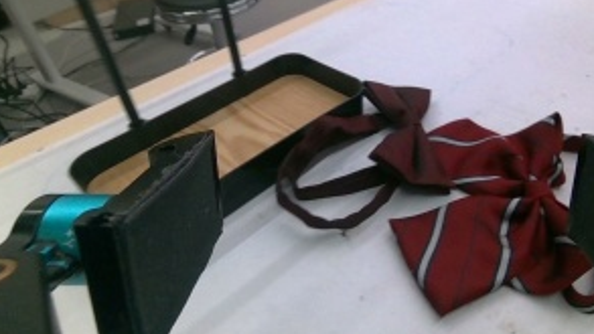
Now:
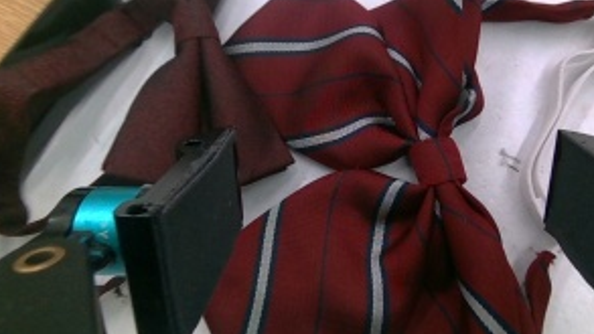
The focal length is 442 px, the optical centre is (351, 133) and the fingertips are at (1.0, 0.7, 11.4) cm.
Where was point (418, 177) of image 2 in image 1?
[529, 195]
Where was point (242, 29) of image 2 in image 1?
[433, 131]
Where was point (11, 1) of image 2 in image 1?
[311, 106]
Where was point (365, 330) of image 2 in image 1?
[497, 266]
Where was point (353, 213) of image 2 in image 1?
[490, 213]
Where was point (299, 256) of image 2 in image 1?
[457, 229]
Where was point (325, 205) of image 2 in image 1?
[473, 208]
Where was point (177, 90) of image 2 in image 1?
[402, 143]
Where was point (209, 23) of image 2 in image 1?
[419, 122]
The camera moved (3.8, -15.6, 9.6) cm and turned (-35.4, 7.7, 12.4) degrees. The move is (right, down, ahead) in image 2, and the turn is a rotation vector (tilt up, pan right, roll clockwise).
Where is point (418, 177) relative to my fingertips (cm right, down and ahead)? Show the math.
Same point in image 1: (529, 195)
Lens distortion: small
With the camera's turn undone = (529, 195) rotated by (35.4, -7.7, -12.4) degrees = (459, -130)
Parallax in y = -130 - 177 = -307 px
Pixels from centre = -130 - 133 = -263 px
Depth = (focal length * move down - pixels from centre * move ahead) / parallax = (442 * (-15.6) - (-263) * 9.6) / (-307) = (-6895.2 - (-2524.8)) / (-307) = -4370.4 / (-307) = 14.2 cm
Right of the camera = (x - centre x) * depth / focal length = (418 - 351) * 14.2 / 442 = 2.2 cm
Down from the camera = (y - centre y) * depth / focal length = (177 - 133) * 14.2 / 442 = 1.4 cm
From the fingertips = (right, down, depth) - fingertips = (2.2, 1.4, 14.2) - (1.0, 0.7, 11.4) = (1.2, 0.7, 2.8) cm
Would closing now pinch that exact spot? no
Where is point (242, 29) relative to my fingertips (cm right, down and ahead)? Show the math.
Same point in image 1: (433, 131)
Lens distortion: small
With the camera's turn undone = (433, 131) rotated by (35.4, -7.7, -12.4) degrees = (346, -196)
Parallax in y = -196 - 29 = -225 px
Pixels from centre = -196 - 133 = -329 px
Depth = (focal length * move down - pixels from centre * move ahead) / parallax = (442 * (-15.6) - (-329) * 9.6) / (-225) = (-6895.2 - (-3158.4)) / (-225) = -3736.8 / (-225) = 16.6 cm
Right of the camera = (x - centre x) * depth / focal length = (242 - 351) * 16.6 / 442 = -4.1 cm
Down from the camera = (y - centre y) * depth / focal length = (29 - 133) * 16.6 / 442 = -3.9 cm
From the fingertips = (right, down, depth) - fingertips = (-4.1, -3.9, 16.6) - (1.0, 0.7, 11.4) = (-5.1, -4.6, 5.2) cm
Would closing now pinch that exact spot? no
